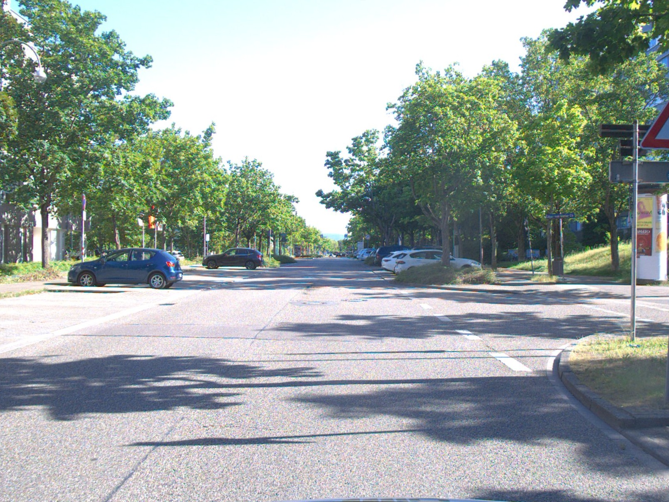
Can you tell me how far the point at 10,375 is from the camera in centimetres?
839

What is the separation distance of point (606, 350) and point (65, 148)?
23.2m

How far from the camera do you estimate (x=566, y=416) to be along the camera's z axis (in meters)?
6.18

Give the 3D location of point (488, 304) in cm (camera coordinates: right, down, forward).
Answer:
(439, 145, 1909)

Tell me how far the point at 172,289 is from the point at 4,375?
1741cm

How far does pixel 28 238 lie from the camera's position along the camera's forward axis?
3875 centimetres

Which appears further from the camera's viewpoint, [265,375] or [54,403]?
[265,375]

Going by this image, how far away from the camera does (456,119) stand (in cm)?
2695

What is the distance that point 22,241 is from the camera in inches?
1509

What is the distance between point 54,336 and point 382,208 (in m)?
62.7

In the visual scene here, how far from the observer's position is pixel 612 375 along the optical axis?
7.39 m

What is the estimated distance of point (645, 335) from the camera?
1149 cm

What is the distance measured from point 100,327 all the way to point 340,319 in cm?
483

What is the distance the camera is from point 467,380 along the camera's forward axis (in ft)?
25.6

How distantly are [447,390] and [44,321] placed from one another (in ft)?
33.4

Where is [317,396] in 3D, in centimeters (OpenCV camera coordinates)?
(-17, 146, 716)

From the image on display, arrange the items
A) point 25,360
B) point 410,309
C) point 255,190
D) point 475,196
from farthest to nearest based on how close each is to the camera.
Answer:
point 255,190 → point 475,196 → point 410,309 → point 25,360

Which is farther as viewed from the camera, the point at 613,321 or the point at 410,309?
the point at 410,309

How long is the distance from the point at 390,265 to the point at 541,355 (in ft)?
97.7

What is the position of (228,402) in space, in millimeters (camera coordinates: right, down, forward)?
(-1054, 1446, 6808)

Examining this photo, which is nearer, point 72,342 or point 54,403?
point 54,403

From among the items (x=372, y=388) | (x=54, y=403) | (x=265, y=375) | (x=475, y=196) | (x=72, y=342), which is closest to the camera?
(x=54, y=403)

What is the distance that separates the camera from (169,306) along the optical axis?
61.2ft
